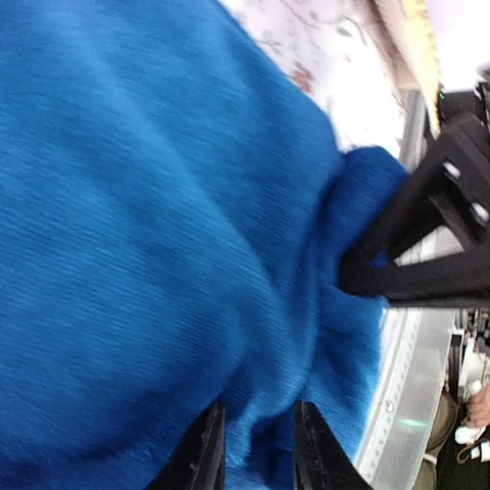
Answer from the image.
How far forward along the gripper's pointing direction does the blue towel at x=151, y=206 sit relative to the gripper's fingertips (cm)?
Answer:
Close to 1.2 centimeters.
What left-right shift would put the TCP in line with the blue towel at x=151, y=206 (cm)?
Answer:
About 2.5 centimeters to the left.
Does the hand have to go higher or lower in its camera image to point at the blue towel at x=151, y=206?
Answer:
Move up in the image.
